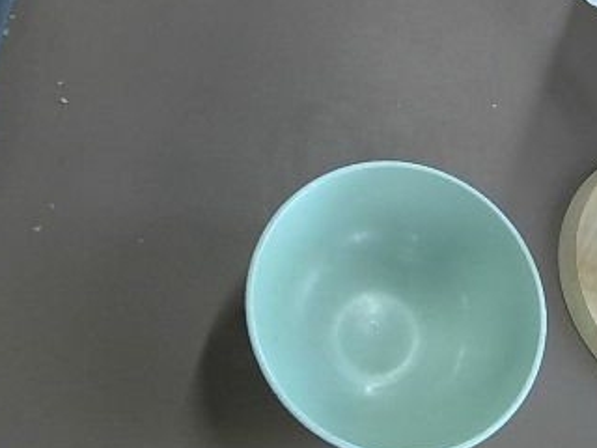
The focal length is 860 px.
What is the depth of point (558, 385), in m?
0.441
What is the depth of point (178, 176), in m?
0.427
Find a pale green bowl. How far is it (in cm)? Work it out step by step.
Location: (394, 307)
Opposite edges: (247, 312), (545, 312)
Span in pixels = 545 − 247 = 298 px
True span ≈ 13.3 cm
Depth = focal length × true span ÷ span in pixels = 860 × 13.3 ÷ 298 = 38.4 cm
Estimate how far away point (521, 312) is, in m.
0.396
